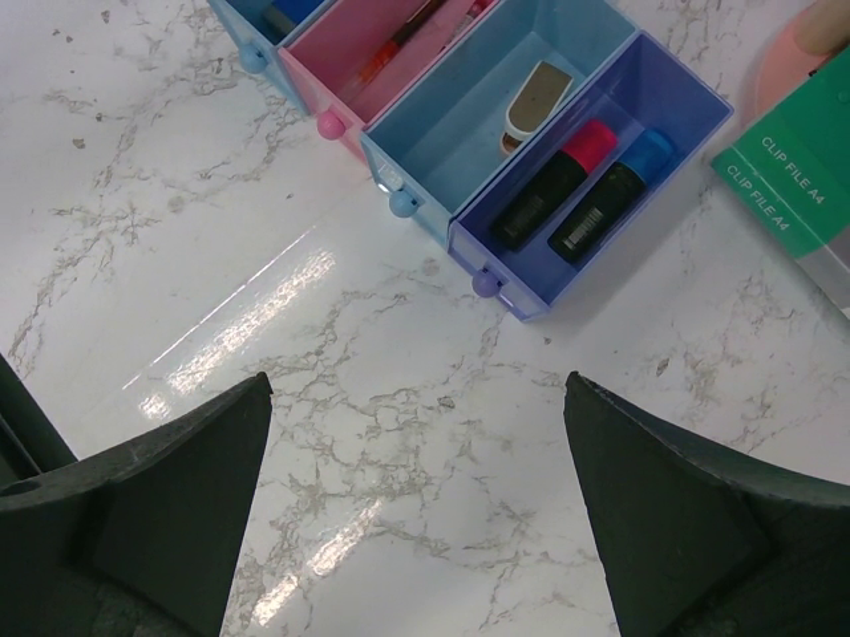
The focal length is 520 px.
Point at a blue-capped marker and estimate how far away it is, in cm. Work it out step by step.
Location: (644, 159)
Edge pixels: (559, 253), (666, 138)
Size in pixels = √((666 - 559)² + (253 - 138)²) = 157 px
Physical size ≈ 10.7 cm
Depth = focal length × physical size / size in pixels = 520 × 10.7 / 157 = 35.4 cm
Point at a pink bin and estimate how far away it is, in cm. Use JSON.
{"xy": [328, 53], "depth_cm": 34.3}
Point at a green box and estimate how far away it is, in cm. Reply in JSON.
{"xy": [786, 169], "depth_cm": 32.0}
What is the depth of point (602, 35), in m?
0.333
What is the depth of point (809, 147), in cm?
32.0
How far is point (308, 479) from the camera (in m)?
0.358
